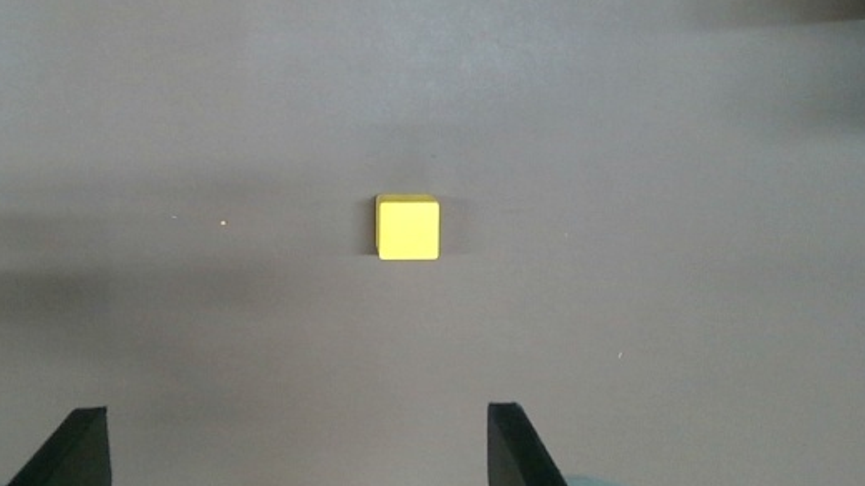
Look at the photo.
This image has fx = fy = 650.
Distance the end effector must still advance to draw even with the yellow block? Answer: 14.8 inches
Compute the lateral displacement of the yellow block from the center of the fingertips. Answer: 2.8 inches to the right
